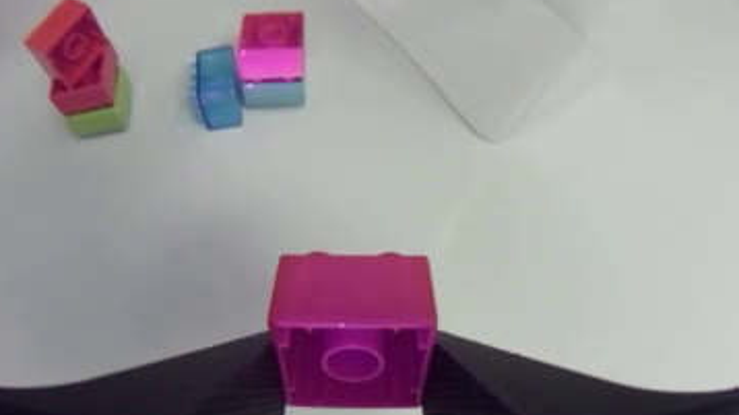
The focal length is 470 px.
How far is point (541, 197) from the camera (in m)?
0.240
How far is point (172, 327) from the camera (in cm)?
19.8
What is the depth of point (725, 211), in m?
0.251
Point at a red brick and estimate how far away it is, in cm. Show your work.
Location: (351, 327)
Edges: (269, 330), (436, 330)
Apparent size = 436 − 269 = 167 px
True size ≈ 3.3 cm
Depth = focal length × true size / apparent size = 470 × 3.3 / 167 = 9.3 cm
